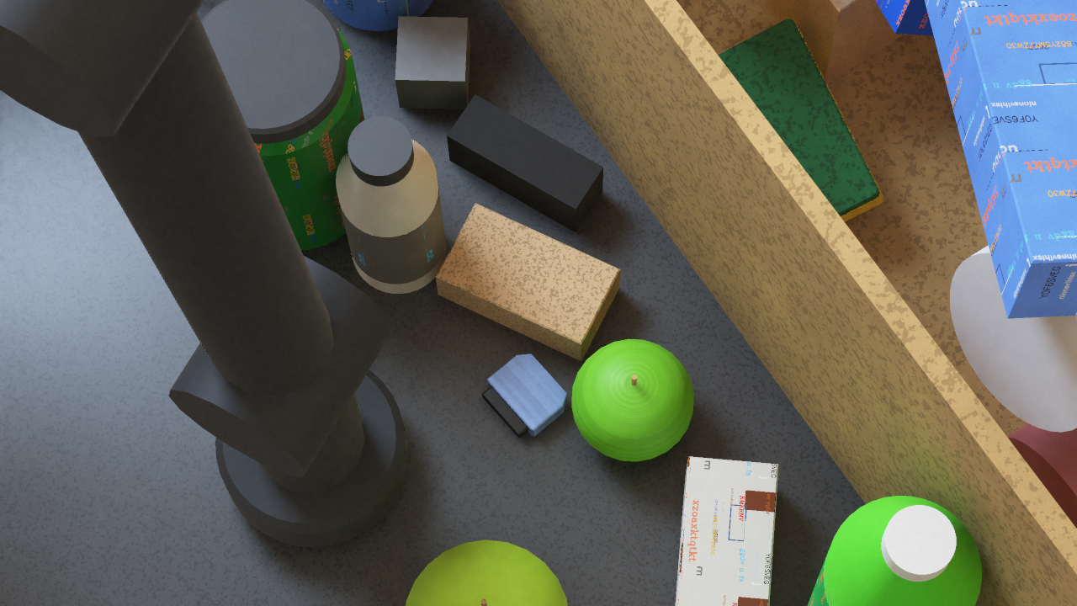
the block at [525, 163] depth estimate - 1.3 m
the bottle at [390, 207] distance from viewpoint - 1.2 m
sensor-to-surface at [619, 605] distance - 1.3 m
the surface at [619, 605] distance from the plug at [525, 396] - 0.1 m
